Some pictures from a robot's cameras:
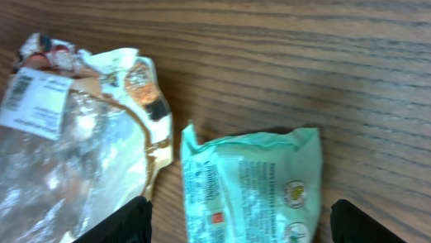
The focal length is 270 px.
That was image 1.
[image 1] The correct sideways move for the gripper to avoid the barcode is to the right.
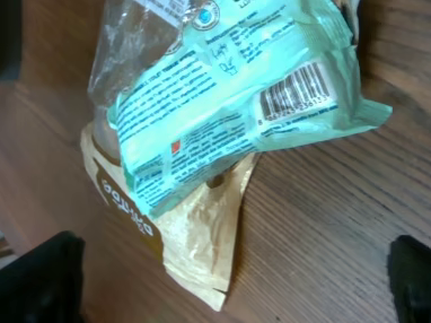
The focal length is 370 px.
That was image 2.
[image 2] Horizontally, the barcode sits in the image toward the right.
